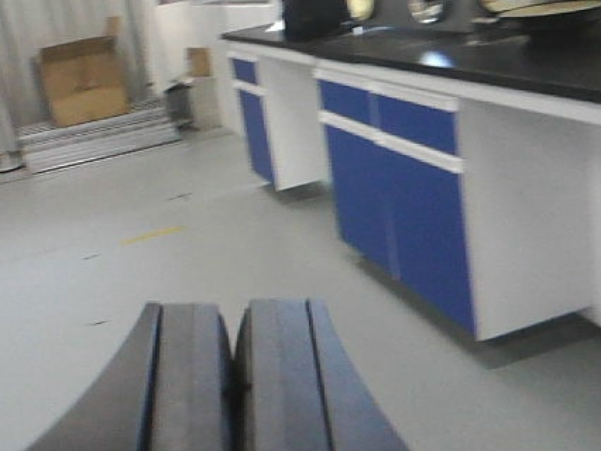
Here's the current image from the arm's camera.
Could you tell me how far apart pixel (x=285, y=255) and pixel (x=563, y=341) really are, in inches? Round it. approx. 40 in
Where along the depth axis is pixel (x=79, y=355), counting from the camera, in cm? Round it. approx. 205 cm
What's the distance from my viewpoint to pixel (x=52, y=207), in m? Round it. approx. 3.49 m
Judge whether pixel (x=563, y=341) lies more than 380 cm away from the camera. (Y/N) N
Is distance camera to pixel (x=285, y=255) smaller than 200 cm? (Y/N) N
